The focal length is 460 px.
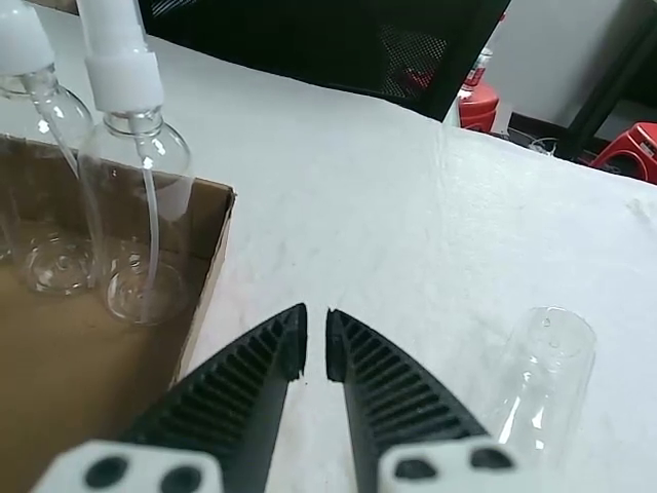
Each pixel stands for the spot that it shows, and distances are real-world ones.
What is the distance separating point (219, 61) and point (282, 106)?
84mm

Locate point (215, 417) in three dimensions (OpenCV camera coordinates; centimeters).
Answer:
(-2.4, 3.3, 9.0)

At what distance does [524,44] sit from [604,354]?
6.272 feet

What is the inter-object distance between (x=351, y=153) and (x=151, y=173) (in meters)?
0.22

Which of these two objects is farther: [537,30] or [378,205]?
[537,30]

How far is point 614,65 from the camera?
1.82 meters

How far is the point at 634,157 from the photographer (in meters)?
1.47

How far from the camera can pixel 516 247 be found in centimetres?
33.6

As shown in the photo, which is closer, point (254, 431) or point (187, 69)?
point (254, 431)

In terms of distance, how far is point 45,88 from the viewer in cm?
16.5

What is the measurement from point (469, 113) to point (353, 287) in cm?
117.8

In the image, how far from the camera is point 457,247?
1.050ft

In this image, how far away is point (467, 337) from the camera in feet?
0.87

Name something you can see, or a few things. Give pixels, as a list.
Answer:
- box wall (206, 278)

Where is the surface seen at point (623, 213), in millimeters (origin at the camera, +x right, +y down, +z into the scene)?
(250, -30, 407)

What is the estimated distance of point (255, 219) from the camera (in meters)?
0.29

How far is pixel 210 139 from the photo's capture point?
338 mm

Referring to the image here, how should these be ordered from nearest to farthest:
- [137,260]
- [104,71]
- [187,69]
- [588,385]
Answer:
[104,71] → [137,260] → [588,385] → [187,69]
